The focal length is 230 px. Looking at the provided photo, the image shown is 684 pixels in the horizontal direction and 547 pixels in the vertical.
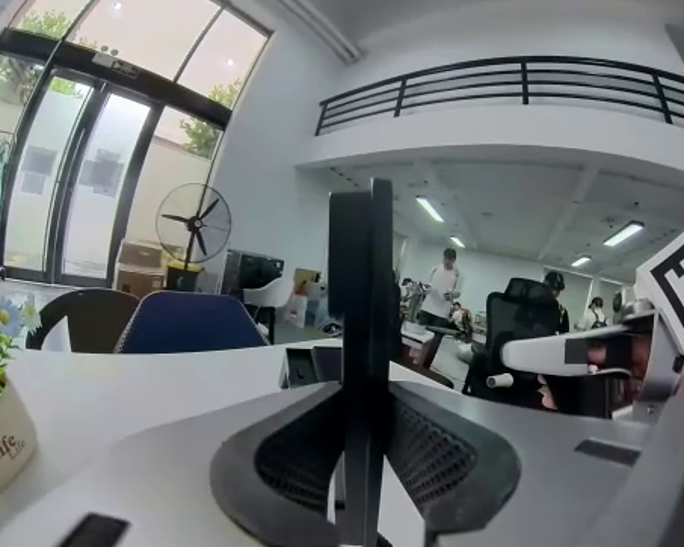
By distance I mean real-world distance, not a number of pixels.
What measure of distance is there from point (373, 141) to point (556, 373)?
2.949 meters

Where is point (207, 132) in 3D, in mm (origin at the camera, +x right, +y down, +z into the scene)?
(-1906, -1958, 2664)

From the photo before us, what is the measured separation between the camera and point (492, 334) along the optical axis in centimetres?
125.6

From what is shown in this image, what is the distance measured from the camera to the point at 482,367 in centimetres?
122.1

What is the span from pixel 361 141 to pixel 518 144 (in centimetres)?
181.0

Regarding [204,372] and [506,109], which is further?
[506,109]

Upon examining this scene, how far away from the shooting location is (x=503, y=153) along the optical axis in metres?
1.728

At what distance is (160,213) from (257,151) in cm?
184.7

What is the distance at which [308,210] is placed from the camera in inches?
155.06

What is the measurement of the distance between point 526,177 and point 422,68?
2.097m

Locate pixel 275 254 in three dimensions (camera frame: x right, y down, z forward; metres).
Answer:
(-1.080, -0.305, 3.644)

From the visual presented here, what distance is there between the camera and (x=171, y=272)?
229.1 centimetres

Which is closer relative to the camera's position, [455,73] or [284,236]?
[455,73]

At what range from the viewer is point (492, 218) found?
12.378 feet

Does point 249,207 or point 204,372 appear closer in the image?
point 204,372

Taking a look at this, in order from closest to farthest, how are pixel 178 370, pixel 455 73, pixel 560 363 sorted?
pixel 560 363 < pixel 178 370 < pixel 455 73

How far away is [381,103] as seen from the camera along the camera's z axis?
8.930 ft

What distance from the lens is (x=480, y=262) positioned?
5.234m

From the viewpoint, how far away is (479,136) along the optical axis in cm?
173.7

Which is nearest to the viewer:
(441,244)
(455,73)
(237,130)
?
(455,73)

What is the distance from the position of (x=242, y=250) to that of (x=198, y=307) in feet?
9.402

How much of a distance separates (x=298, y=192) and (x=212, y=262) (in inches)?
70.13

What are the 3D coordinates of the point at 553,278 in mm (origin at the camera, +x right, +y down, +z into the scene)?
(1878, 53, 1562)
